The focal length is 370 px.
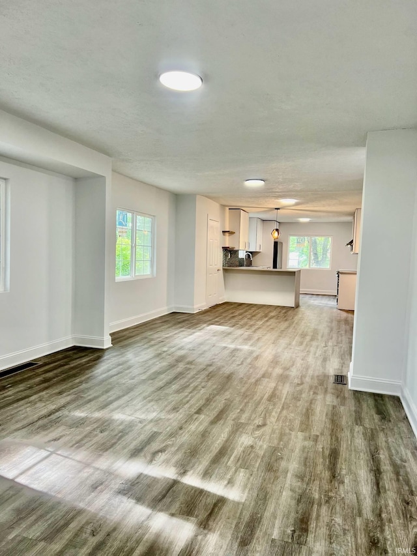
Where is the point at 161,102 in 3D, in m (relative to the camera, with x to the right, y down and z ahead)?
(-0.38, -1.42, 2.99)

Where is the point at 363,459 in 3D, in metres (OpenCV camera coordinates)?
(1.03, 1.20, 2.46)

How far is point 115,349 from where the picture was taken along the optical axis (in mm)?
4938

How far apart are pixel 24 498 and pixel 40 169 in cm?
356

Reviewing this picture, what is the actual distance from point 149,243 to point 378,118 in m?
4.73

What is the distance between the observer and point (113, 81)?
2658mm

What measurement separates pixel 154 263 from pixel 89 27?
5295mm

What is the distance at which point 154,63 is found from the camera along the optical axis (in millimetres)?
2369

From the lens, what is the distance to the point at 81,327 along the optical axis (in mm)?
5074

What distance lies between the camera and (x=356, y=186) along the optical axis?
621cm

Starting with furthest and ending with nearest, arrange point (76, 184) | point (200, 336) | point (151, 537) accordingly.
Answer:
point (200, 336)
point (76, 184)
point (151, 537)

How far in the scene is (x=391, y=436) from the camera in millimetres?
2785

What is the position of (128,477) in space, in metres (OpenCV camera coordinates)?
(-0.47, 1.18, 2.19)

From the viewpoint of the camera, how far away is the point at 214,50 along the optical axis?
7.20 feet

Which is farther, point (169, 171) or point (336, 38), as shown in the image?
point (169, 171)

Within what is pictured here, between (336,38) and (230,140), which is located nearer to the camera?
(336,38)

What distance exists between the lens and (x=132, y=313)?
21.4 feet

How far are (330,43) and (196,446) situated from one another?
8.66 ft

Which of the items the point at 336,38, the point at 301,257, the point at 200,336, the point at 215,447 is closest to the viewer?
the point at 336,38

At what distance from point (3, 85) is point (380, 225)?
3.42 m

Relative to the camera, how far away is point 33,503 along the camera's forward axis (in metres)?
1.94

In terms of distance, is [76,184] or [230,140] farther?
[76,184]

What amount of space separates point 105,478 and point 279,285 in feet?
26.1
